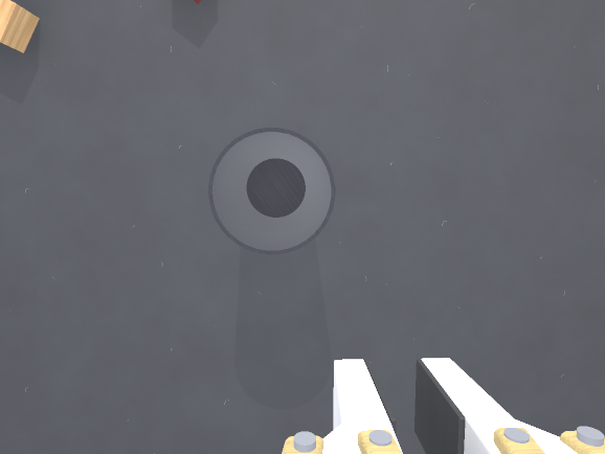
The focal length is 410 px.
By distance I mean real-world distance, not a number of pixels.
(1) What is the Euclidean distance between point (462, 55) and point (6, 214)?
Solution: About 47.2 centimeters.
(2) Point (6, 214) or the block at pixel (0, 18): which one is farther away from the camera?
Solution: It's point (6, 214).
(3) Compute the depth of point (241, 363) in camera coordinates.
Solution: Estimated at 43.1 centimeters.
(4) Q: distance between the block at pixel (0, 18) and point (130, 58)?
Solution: The distance is about 10.4 centimeters.
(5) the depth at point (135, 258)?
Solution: Somewhere near 41.3 centimeters.
